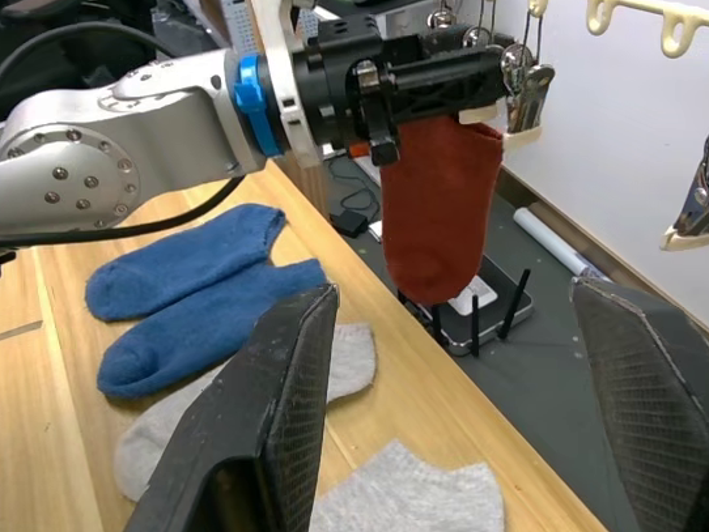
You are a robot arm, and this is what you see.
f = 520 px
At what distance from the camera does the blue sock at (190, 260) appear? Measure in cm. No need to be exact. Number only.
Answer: 50
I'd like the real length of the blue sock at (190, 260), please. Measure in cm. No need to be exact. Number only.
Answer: 20
